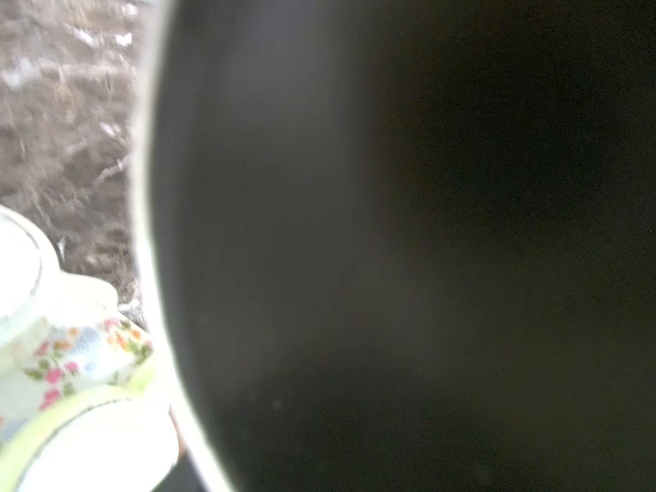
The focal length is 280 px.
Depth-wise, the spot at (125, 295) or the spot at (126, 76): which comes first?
spot at (125, 295)
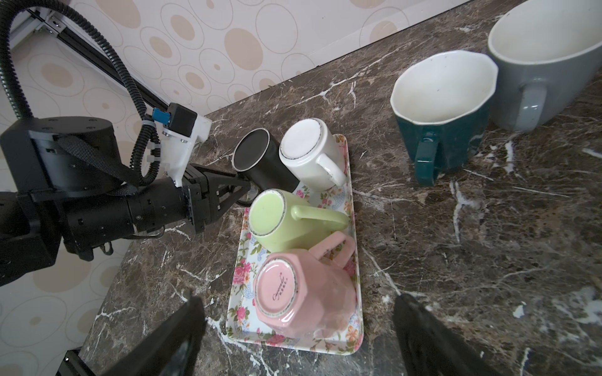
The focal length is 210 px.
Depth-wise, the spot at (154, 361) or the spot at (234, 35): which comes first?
spot at (154, 361)
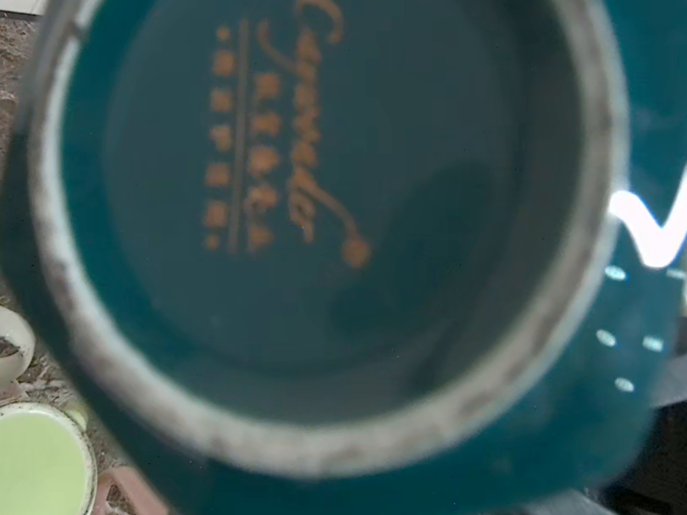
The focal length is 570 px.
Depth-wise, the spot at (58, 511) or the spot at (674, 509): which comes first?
spot at (674, 509)
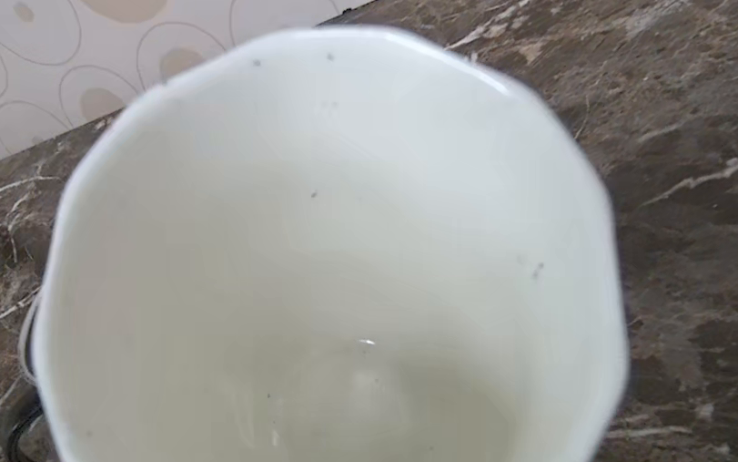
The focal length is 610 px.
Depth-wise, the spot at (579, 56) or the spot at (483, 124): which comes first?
spot at (483, 124)
